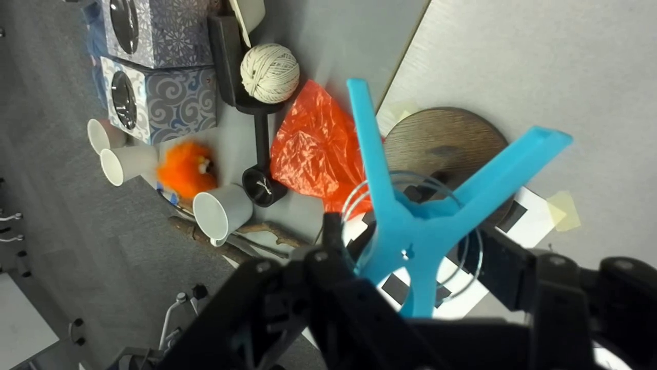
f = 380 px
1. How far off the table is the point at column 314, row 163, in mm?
Its height is 29 millimeters.
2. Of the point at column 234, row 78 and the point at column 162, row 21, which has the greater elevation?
It's the point at column 162, row 21.
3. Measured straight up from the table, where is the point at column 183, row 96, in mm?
Its height is 74 millimeters.
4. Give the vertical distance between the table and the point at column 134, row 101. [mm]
Its height is 134 millimeters.
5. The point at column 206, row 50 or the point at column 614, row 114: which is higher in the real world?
The point at column 206, row 50 is higher.
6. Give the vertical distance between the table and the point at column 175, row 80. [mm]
It's 87 millimeters up.
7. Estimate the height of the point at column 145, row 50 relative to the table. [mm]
Its height is 133 millimeters.
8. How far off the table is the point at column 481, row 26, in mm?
It's 0 millimeters up.
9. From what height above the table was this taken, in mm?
The camera is at 456 millimeters.
